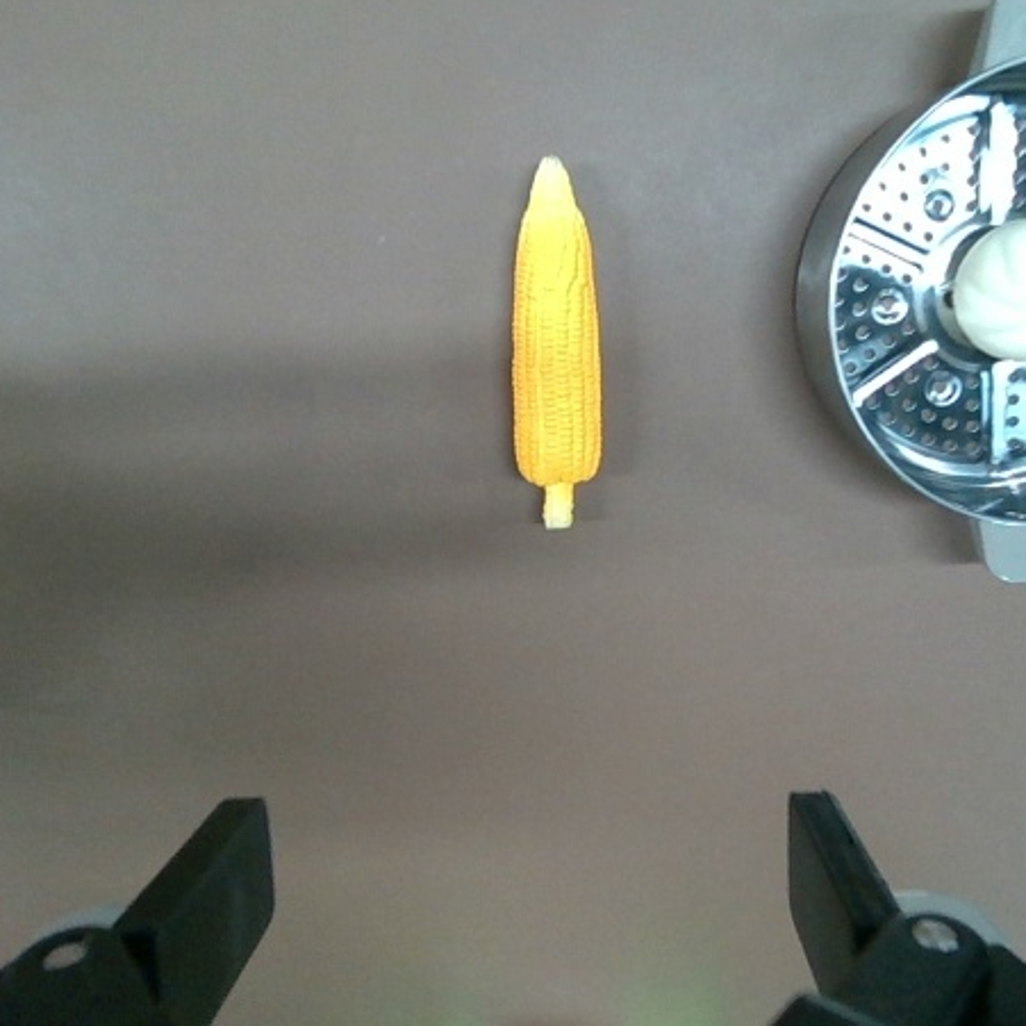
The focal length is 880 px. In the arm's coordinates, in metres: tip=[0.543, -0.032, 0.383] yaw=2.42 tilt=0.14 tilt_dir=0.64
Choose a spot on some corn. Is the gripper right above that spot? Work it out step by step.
Corn: pixel (556, 319)
Where the gripper would land: (581, 441)
Gap right in the image ≈ -0.013 m
Gap up in the image ≈ 0.070 m
Image right, in the arm's axes = (cos(yaw), sin(yaw)) = (cos(2.42), sin(2.42)) = (-0.751, 0.661)
Image up, in the arm's axes = (-sin(yaw), cos(yaw)) = (-0.661, -0.751)
Move = gap right × image right + gap up × image up = -0.013 × (-0.751, 0.661) + 0.070 × (-0.661, -0.751) = (-0.037, -0.061) m
New position = tip + move = (0.543, -0.032) + (-0.037, -0.061) = (0.506, -0.093) m
Distance to move = √((-0.037)² + (-0.061)²) = 0.071 m
Lined up (within 0.02 m)? 0.071 ≥ 0.02, so no
